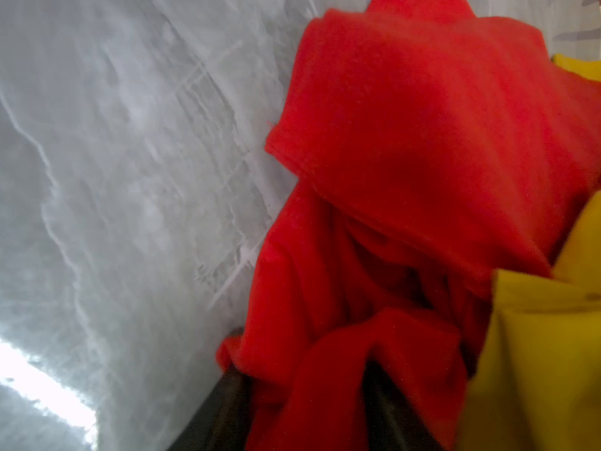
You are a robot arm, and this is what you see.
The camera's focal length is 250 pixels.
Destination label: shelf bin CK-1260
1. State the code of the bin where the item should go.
CK-1260
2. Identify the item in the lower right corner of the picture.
It is a piece of yellow fabric with folds in it.
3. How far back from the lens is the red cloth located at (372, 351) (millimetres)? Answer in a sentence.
It's about 80 mm away.
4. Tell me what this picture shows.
A crumpled red cloth lies on a shiny grey marble-patterned surface beside some yellow fabric, with dark, blurry gripper tips at the bottom edge.
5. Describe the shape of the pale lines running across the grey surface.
Thin, irregular and jagged
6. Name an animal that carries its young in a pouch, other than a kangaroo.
A koala carries its young in a pouch.
